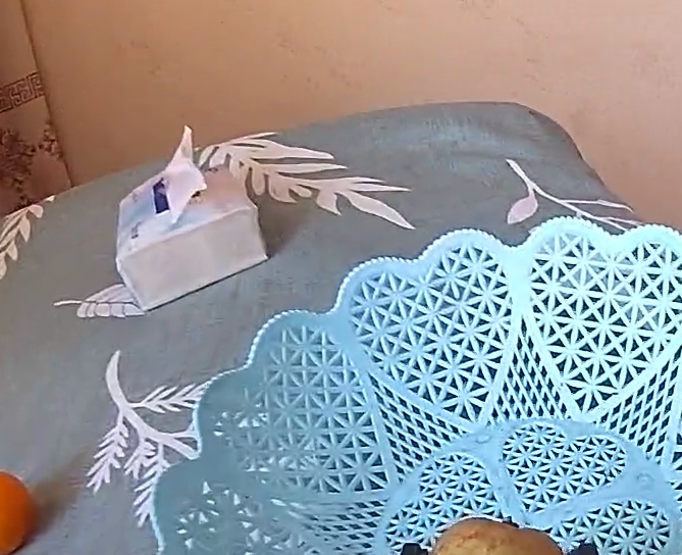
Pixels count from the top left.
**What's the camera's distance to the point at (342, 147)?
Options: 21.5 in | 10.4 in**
21.5 in

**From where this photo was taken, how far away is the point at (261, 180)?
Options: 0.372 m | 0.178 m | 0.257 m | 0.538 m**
0.538 m

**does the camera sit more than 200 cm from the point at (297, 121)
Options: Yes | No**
No

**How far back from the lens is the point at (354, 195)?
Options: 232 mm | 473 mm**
473 mm

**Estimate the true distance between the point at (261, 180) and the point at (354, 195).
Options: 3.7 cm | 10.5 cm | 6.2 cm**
10.5 cm

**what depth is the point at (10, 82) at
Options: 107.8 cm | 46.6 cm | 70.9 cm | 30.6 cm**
107.8 cm

